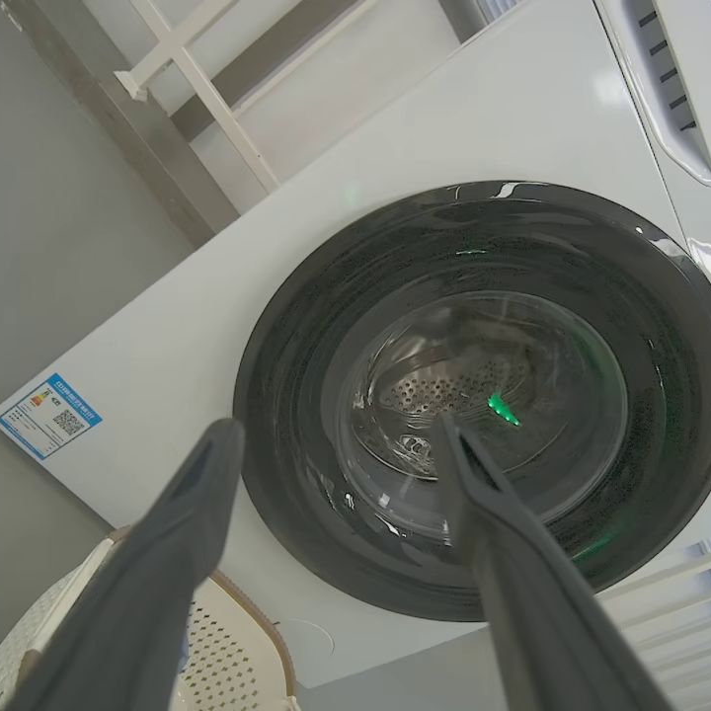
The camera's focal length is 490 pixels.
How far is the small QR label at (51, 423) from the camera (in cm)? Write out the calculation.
Real size ≈ 6.2 cm
Edges: (29, 393), (67, 443)
Size in pixels = √((67 − 29)² + (443 − 393)²) = 63 px
Distance from the camera = focal length × real size ÷ size in pixels = 490 × 6.2 ÷ 63 = 48.2 cm
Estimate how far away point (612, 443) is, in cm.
47.2
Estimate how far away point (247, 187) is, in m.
0.99
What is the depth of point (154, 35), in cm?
94.0
